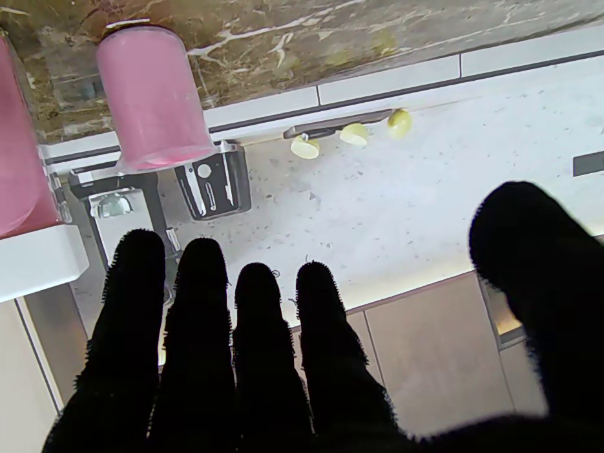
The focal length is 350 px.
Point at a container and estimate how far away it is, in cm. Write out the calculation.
Pixel: (145, 70)
Opposite edges: (108, 105), (195, 87)
Apparent span = √((195 − 108)² + (105 − 87)²) = 89 px
True span ≈ 5.6 cm
Distance from the camera = focal length × true span / apparent span = 350 × 5.6 / 89 = 22.0 cm
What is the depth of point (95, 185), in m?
0.547
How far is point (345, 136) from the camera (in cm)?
55.8
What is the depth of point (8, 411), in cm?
51.5
